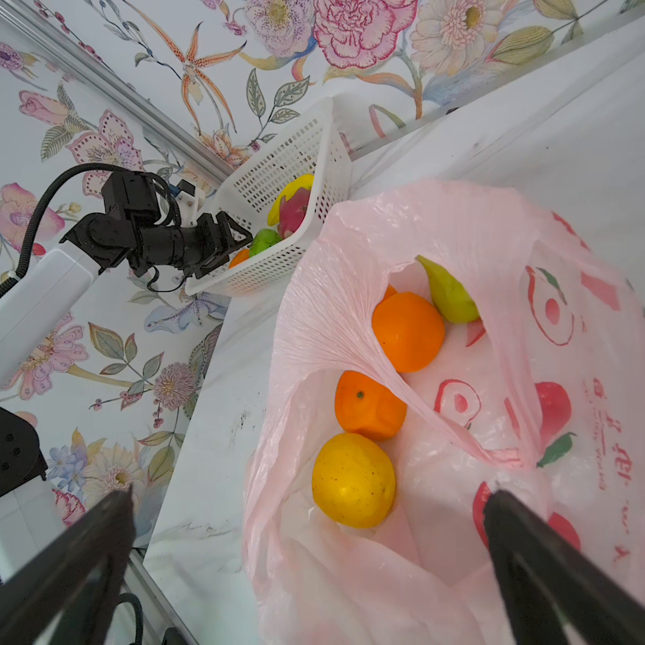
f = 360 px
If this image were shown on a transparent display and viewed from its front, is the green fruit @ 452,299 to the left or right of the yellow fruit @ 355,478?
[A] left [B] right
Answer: B
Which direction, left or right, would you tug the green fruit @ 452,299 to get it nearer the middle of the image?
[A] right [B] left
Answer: B
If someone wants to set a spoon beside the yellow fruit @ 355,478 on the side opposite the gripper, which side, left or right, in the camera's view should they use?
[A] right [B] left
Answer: A
